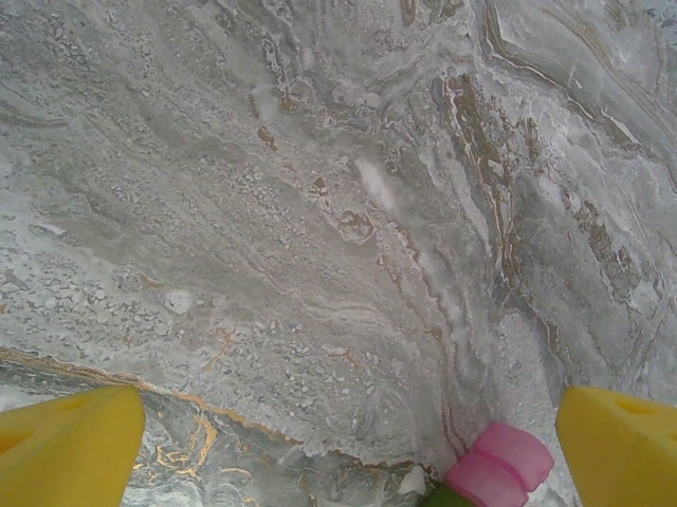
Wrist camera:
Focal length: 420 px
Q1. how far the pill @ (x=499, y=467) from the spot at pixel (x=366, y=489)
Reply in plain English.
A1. The direct distance between the pill @ (x=499, y=467) and the spot at pixel (x=366, y=489) works out to 8.9 cm.

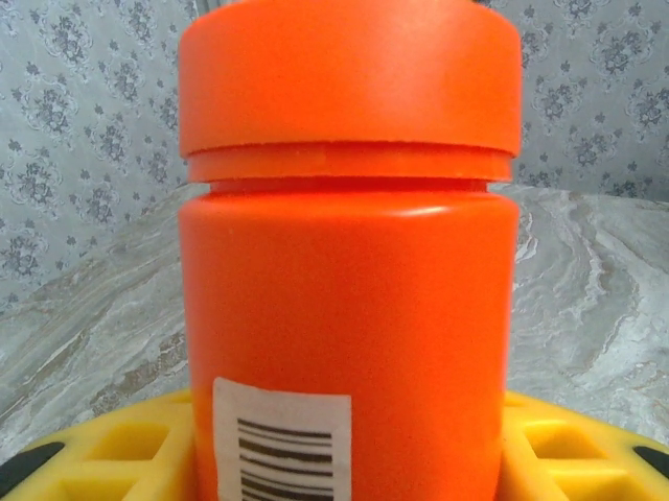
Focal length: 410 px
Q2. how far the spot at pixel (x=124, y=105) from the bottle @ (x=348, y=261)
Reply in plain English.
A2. The direct distance between the spot at pixel (x=124, y=105) and the bottle @ (x=348, y=261) works out to 63.5 cm.

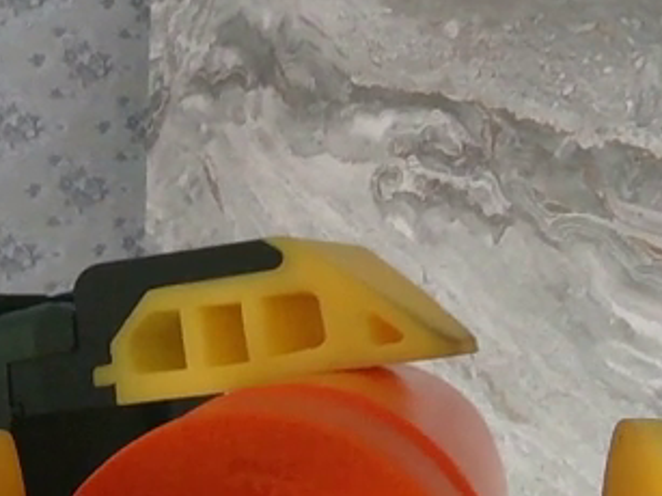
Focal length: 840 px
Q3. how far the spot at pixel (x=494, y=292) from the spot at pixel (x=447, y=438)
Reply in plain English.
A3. The direct distance between the spot at pixel (x=494, y=292) and the spot at pixel (x=447, y=438) works out to 35.1 cm.

